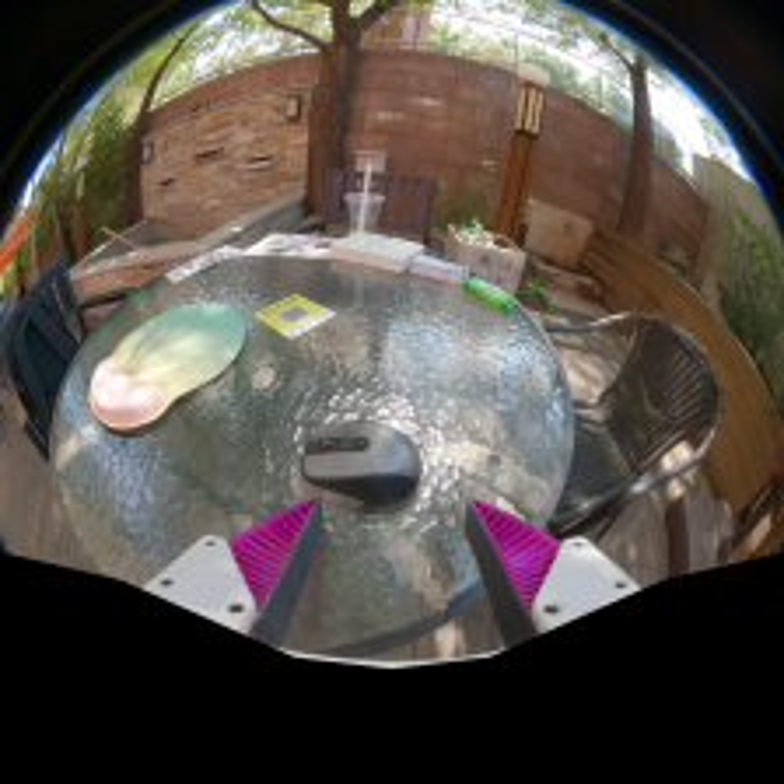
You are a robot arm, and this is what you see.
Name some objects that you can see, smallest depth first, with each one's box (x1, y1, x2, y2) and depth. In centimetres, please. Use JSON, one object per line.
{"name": "black computer mouse", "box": [301, 420, 420, 508], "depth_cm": 21.4}
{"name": "green mouse pad", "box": [91, 304, 245, 430], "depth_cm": 32.2}
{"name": "yellow card", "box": [256, 294, 332, 340], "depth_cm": 40.0}
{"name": "green marker", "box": [462, 276, 514, 312], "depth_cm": 48.6}
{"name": "white book", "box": [329, 231, 424, 273], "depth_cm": 52.6}
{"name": "clear plastic cup", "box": [343, 192, 385, 234], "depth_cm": 58.4}
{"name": "potted plant", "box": [444, 217, 525, 298], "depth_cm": 160.7}
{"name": "potted plant", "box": [518, 256, 553, 312], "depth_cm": 226.3}

